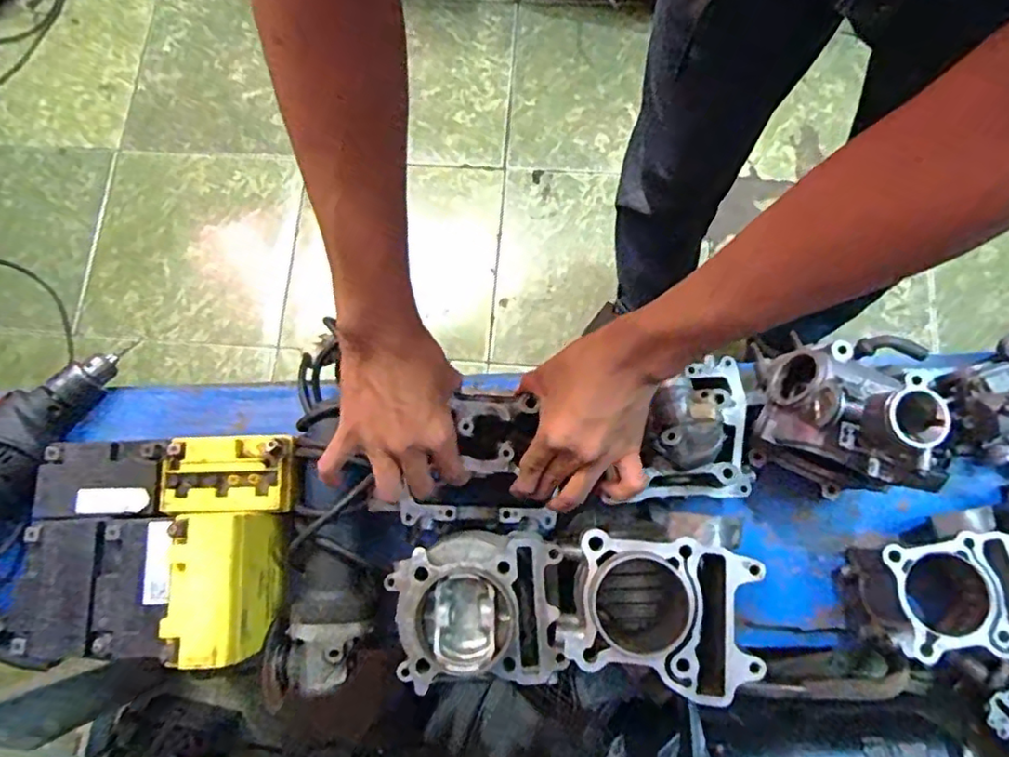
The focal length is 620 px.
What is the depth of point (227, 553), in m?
0.495
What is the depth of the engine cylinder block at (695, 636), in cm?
45.6
